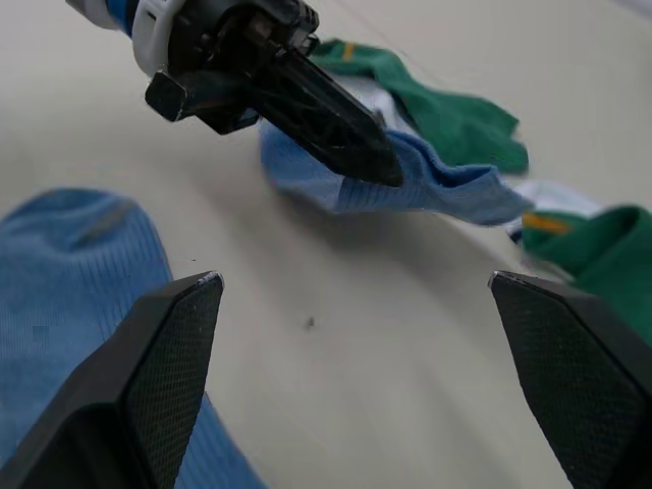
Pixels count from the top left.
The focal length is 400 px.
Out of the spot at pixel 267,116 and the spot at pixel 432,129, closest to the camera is the spot at pixel 267,116.
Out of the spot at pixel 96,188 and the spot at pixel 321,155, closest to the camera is the spot at pixel 321,155.
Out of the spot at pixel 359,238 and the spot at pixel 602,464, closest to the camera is the spot at pixel 602,464.
